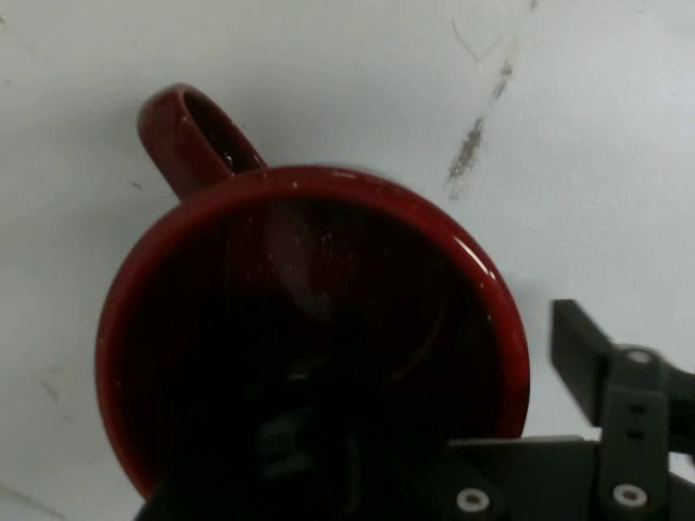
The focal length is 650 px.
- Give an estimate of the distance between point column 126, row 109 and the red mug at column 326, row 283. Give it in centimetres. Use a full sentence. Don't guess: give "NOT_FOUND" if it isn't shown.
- Point column 126, row 109 and the red mug at column 326, row 283 sit about 8 centimetres from each other.
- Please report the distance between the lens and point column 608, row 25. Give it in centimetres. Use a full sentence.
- By my estimate, point column 608, row 25 is 20 centimetres from the camera.
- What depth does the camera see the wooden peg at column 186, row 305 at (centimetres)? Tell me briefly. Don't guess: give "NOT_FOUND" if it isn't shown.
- NOT_FOUND
